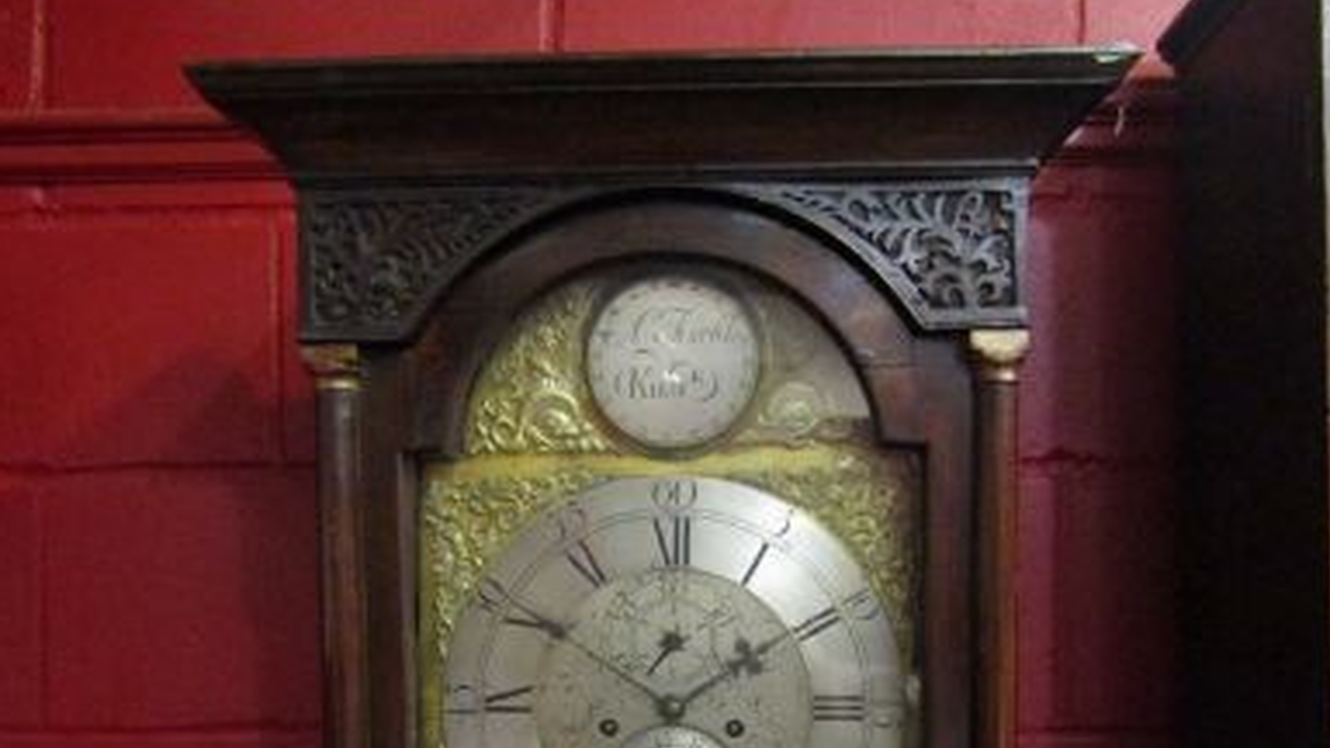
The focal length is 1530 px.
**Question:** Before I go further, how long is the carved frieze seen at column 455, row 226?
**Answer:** 44.7 cm.

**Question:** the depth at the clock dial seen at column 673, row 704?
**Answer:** 98.3 cm.

